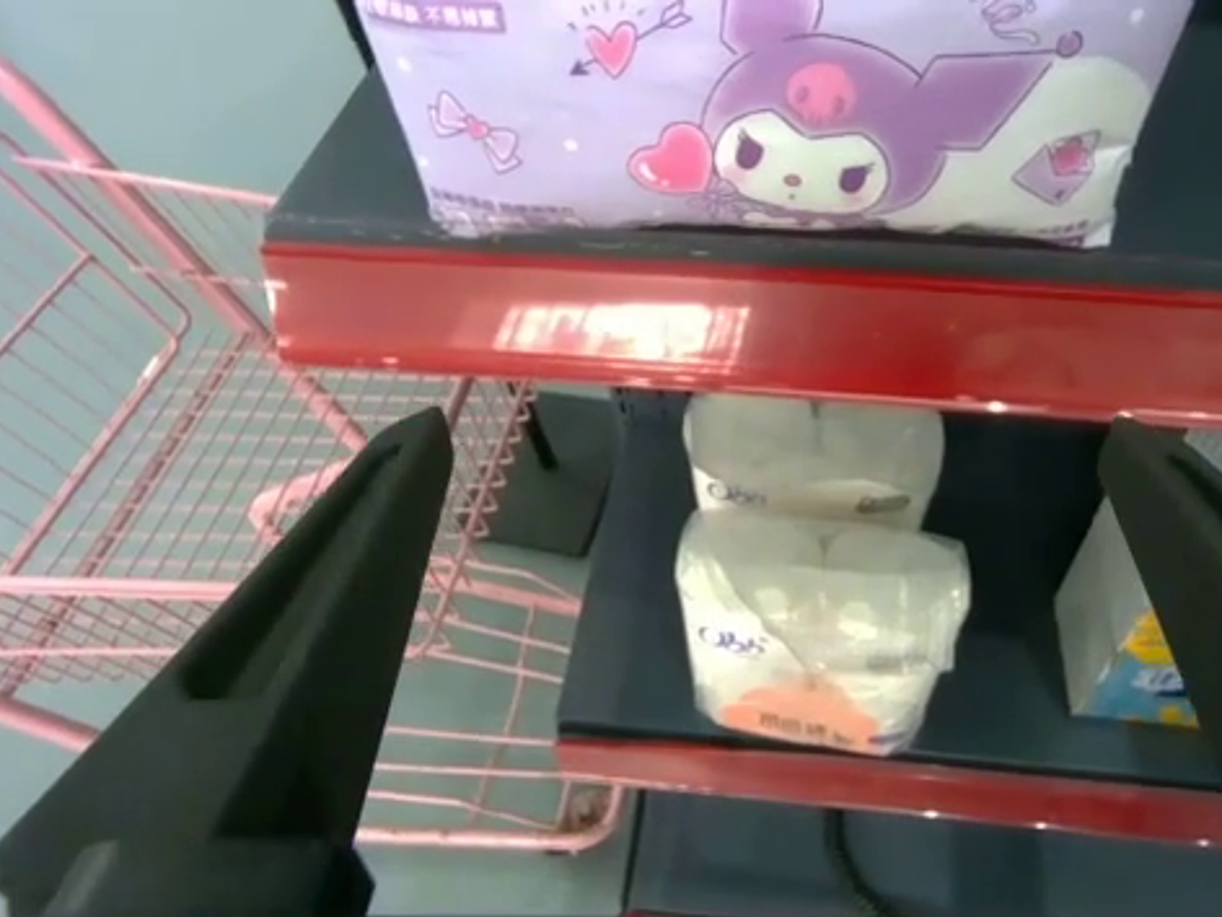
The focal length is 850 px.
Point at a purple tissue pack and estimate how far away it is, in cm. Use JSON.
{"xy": [772, 104], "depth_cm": 19.7}
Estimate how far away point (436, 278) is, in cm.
25.6
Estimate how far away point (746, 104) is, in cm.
19.8
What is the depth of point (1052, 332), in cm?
24.1
